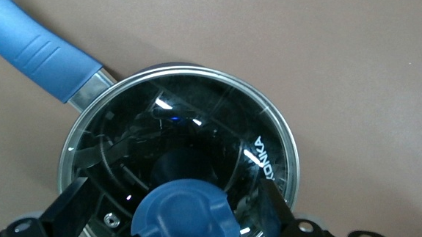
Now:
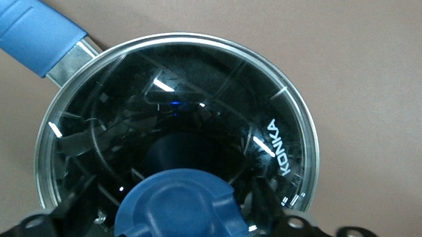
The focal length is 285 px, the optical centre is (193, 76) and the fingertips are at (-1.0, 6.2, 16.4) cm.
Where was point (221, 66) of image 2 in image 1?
[215, 88]
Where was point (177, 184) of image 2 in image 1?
[181, 192]
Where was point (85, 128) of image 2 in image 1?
[95, 143]
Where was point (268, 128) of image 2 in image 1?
[255, 143]
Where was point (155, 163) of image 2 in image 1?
[161, 174]
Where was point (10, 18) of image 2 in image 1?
[42, 57]
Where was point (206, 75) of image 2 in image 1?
[202, 96]
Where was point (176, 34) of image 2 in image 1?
[178, 67]
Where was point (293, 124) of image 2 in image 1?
[276, 138]
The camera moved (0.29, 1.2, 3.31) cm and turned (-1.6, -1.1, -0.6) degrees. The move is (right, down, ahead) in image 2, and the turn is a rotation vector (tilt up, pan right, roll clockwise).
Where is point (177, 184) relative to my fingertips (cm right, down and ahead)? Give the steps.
In image 1: (181, 192)
Lens distortion: small
With the camera's turn undone = (181, 192) rotated by (1.6, 1.1, 0.6) degrees = (185, 183)
Parallax in x = 185 - 177 = 8 px, too small to triangulate
Estimated depth ≈ 12.9 cm
Right of the camera = (x - centre x) × depth / focal length = (177 - 193) × 12.9 / 285 = -0.7 cm
Down from the camera = (y - centre y) × depth / focal length = (184 - 76) × 12.9 / 285 = 4.9 cm
Offset = (right, down, depth) - fingertips = (-0.7, 4.9, 12.9) - (-1.0, 6.2, 16.4) = (0.3, -1.3, -3.5) cm
Between the fingers? maybe
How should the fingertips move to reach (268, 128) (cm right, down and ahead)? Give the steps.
In image 1: (255, 143)
Lens distortion: small
With the camera's turn undone = (255, 143) rotated by (1.6, 1.1, 0.6) degrees = (260, 136)
Parallax in x = 260 - 268 = -8 px, too small to triangulate
Estimated depth ≈ 17.5 cm
Right of the camera = (x - centre x) × depth / focal length = (268 - 193) × 17.5 / 285 = 4.6 cm
Down from the camera = (y - centre y) × depth / focal length = (128 - 76) × 17.5 / 285 = 3.2 cm
Offset = (right, down, depth) - fingertips = (4.6, 3.2, 17.5) - (-1.0, 6.2, 16.4) = (5.6, -3.0, 1.1) cm
Between the fingers? no
